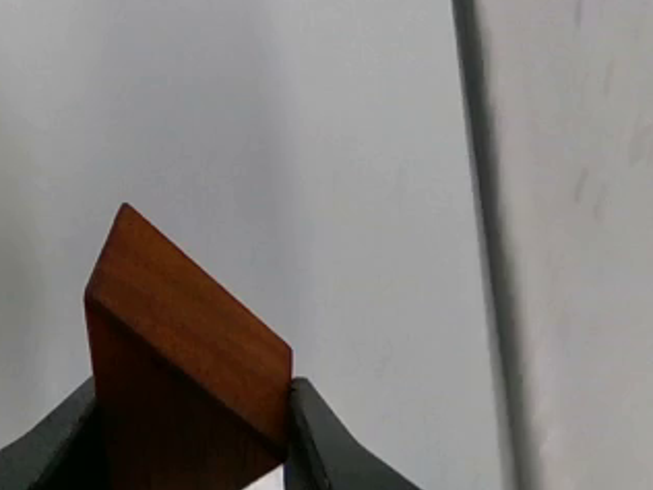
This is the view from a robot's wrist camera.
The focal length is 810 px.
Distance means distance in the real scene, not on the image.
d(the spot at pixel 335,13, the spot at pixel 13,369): 18cm
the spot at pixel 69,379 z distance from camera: 28cm
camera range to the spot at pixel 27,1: 29cm
